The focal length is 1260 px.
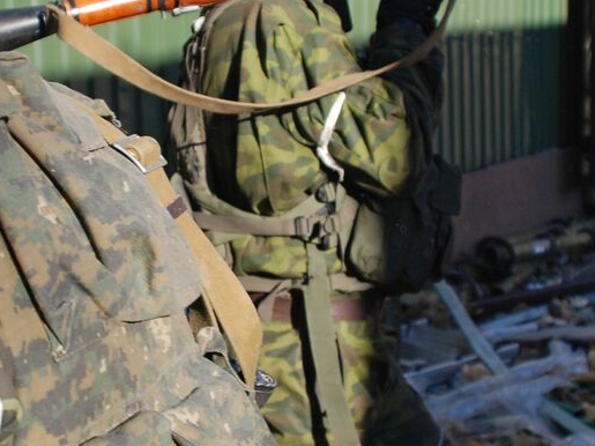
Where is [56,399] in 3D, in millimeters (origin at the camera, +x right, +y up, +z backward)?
(-233, -170, -1197)

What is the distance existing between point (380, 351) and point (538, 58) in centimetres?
635

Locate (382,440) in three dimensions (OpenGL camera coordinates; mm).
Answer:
(222, -569, -3287)

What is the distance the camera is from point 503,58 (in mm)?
8726

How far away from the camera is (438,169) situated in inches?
134

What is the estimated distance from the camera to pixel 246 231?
320cm

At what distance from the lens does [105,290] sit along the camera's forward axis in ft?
4.08

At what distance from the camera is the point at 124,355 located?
4.21 feet

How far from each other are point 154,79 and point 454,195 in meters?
1.06

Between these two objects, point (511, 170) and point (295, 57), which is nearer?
point (295, 57)

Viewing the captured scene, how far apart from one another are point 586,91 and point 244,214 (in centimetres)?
695

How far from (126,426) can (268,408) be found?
1914mm

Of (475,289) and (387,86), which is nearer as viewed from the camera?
(387,86)

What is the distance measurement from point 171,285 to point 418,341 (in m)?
5.29

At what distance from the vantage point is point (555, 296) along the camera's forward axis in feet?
24.3

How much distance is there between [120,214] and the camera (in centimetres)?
128

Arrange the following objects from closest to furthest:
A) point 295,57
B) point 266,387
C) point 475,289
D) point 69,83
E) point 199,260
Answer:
point 199,260, point 266,387, point 295,57, point 69,83, point 475,289

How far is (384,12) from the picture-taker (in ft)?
11.0

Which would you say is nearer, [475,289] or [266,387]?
[266,387]

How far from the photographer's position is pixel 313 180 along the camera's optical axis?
3149 millimetres

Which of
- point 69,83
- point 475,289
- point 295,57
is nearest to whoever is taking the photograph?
point 295,57

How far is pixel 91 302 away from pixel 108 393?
10 centimetres

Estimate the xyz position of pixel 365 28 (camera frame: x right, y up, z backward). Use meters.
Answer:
(0.38, 1.09, -7.07)
